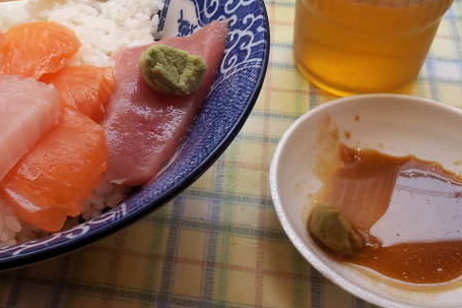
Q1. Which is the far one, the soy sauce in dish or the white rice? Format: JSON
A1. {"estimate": "white rice"}

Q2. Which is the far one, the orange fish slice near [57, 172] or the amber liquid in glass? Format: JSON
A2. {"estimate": "amber liquid in glass"}

